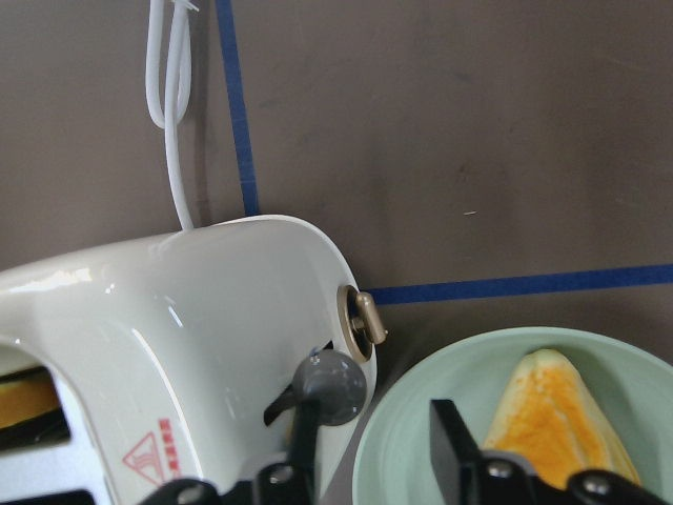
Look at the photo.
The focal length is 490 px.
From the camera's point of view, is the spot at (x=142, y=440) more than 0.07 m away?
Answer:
yes
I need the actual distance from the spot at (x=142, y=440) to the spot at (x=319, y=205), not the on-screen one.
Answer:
Straight line: 0.172 m.
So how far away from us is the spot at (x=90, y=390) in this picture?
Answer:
Roughly 0.136 m from the viewpoint.
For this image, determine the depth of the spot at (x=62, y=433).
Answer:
Approximately 0.154 m.
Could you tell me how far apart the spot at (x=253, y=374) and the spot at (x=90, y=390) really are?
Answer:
roughly 0.046 m
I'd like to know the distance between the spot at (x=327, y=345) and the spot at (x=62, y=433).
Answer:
approx 0.092 m
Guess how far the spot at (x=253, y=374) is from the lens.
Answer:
I'd estimate 0.140 m.
